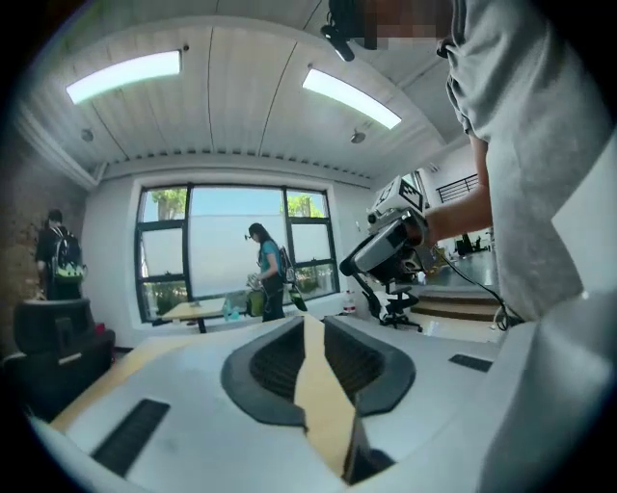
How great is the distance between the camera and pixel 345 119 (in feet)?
5.262

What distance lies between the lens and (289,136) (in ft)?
6.017

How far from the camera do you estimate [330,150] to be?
2.243 m

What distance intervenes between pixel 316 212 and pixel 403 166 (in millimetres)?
2068

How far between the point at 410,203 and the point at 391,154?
3.094 metres

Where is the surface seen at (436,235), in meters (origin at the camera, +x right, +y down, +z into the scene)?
(0.219, -0.018, 0.209)

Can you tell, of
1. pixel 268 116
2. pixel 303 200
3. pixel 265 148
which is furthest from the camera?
pixel 303 200

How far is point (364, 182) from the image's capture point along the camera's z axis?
10.668ft

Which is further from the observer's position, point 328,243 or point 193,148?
point 328,243

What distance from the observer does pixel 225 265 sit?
213.5 centimetres

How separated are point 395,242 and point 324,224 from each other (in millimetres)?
2884

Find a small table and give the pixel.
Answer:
(198,311)

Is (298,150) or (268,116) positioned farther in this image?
(298,150)

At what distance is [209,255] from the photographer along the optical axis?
2043 millimetres

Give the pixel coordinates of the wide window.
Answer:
[236,253]

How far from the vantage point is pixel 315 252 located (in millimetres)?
2868

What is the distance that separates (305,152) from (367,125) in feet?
3.578

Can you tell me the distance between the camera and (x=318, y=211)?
302.3 cm

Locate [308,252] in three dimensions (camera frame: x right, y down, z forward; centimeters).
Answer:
(-4.1, 14.0, 280.6)
